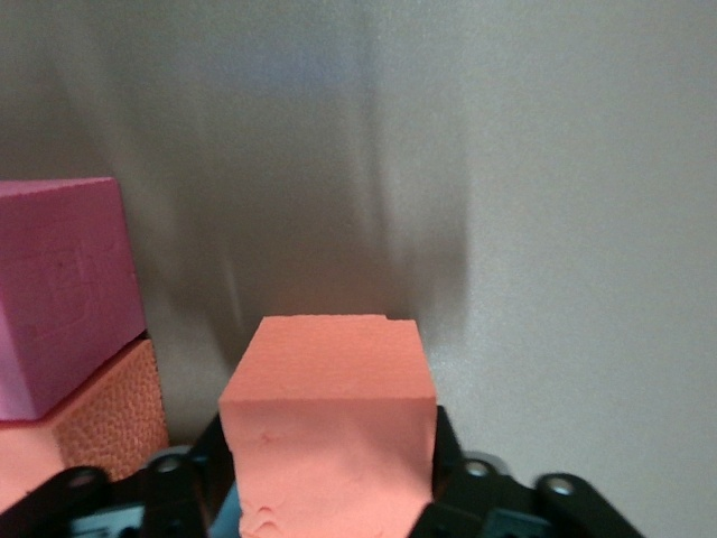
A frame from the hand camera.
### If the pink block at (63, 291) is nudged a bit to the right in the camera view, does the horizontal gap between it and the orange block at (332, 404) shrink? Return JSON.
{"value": "yes"}

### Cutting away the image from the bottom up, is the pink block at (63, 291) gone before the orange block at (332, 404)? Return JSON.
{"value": "no"}

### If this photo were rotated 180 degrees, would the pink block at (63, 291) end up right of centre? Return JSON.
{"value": "yes"}

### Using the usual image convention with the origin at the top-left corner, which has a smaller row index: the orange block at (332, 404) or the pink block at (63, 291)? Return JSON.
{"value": "the pink block"}

